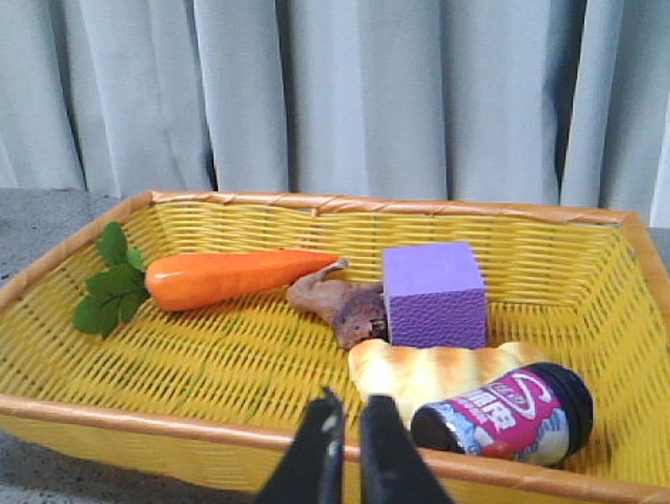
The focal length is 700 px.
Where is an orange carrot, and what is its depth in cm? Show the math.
Position in the image: (190, 279)
Opposite edges: (147, 287), (336, 256)
Size in the image = √((336 - 147)² + (287 - 256)²) = 192 px
Physical size ≈ 13.9 cm
Distance = focal length × physical size / size in the image = 700 × 13.9 / 192 = 50.7 cm
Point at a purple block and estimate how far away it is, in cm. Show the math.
Position in the image: (434, 289)
Opposite edges: (385, 299), (485, 294)
Size in the image = √((485 - 385)² + (299 - 294)²) = 100 px
Physical size ≈ 6.0 cm
Distance = focal length × physical size / size in the image = 700 × 6.0 / 100 = 42.0 cm
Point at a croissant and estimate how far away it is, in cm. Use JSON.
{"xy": [418, 377], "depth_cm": 37.8}
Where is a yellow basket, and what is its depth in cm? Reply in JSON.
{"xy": [197, 396], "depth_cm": 42.9}
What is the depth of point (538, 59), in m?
0.61
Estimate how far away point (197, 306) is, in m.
0.51
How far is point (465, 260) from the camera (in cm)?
44.6
